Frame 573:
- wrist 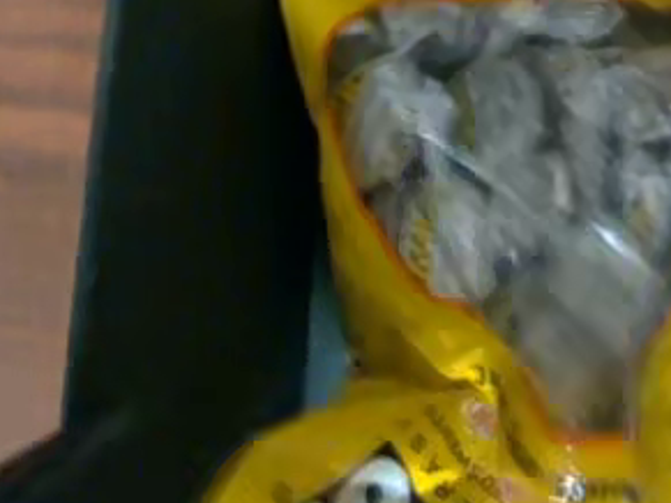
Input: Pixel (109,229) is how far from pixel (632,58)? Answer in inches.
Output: Around 3.5 inches, point to point.
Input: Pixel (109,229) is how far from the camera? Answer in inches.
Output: Approximately 4.3 inches.
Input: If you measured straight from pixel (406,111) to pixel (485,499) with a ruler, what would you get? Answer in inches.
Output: ~2.6 inches
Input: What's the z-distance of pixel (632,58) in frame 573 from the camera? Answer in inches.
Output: Approximately 4.8 inches.
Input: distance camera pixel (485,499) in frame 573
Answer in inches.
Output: Roughly 4.9 inches from the viewpoint.
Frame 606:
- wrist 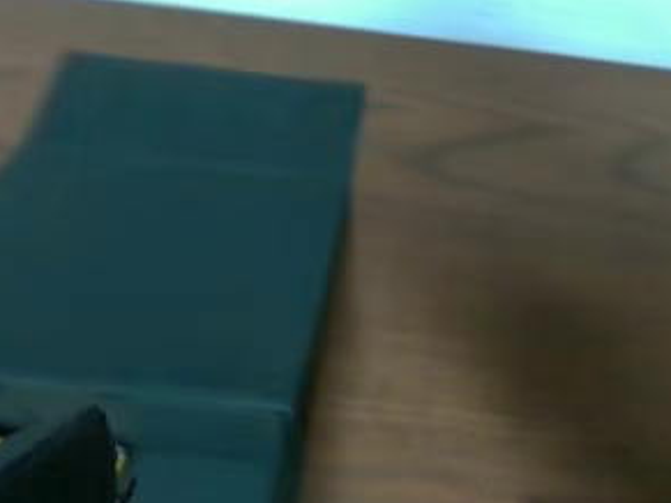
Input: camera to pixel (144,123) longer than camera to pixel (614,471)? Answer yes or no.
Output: Yes
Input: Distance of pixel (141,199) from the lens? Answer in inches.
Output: The depth is 17.4 inches.
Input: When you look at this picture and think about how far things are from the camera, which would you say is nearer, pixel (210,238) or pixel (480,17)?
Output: Pixel (210,238) is nearer.
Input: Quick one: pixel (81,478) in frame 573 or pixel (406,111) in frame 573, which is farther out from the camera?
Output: Pixel (406,111) in frame 573 is the more distant one.
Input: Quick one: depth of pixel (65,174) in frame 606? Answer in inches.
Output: Its depth is about 18.2 inches.
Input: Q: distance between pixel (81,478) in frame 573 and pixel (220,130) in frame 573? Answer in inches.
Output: Around 2.5 inches.
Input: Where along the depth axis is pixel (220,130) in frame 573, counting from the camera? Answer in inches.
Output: Depth: 5.3 inches.
